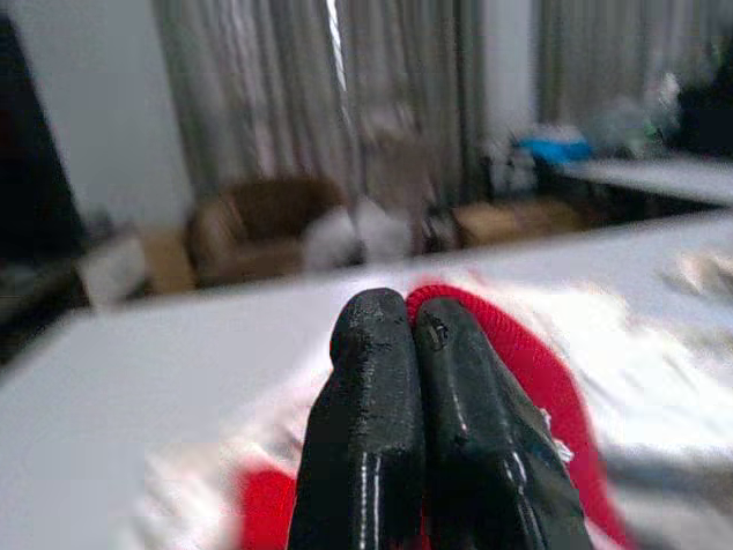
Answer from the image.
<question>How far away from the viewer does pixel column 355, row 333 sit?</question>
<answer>7.7 cm.</answer>
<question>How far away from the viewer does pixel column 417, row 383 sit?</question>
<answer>6.8 cm.</answer>
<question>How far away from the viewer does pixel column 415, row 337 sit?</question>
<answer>8.3 cm.</answer>
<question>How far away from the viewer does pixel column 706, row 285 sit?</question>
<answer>59.4 cm.</answer>
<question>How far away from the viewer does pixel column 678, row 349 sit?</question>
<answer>45.1 cm.</answer>
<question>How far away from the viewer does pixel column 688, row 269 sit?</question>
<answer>63.2 cm.</answer>
